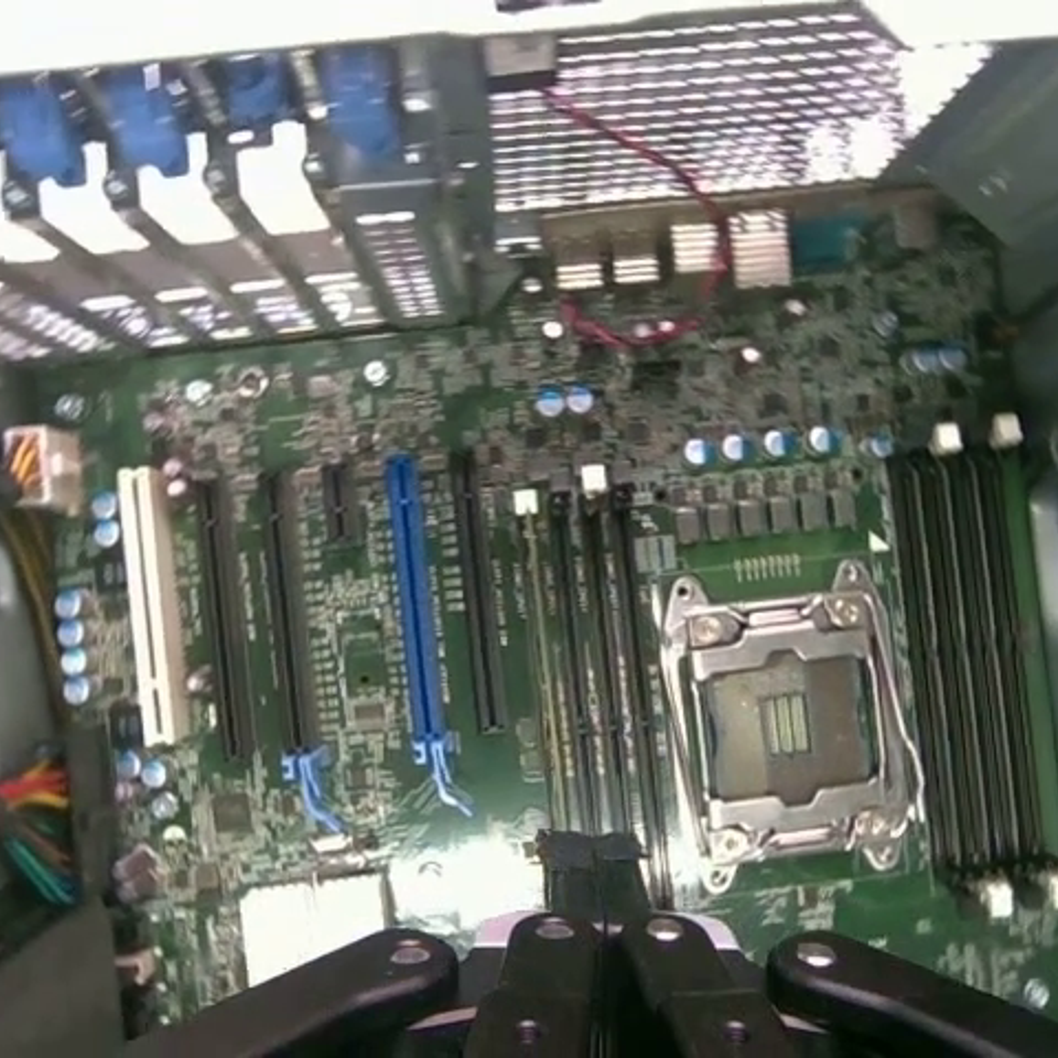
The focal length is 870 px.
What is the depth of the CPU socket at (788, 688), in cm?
29.2
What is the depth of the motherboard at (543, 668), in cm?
29.5
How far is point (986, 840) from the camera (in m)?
0.292
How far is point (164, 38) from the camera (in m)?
0.139
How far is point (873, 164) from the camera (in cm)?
25.0
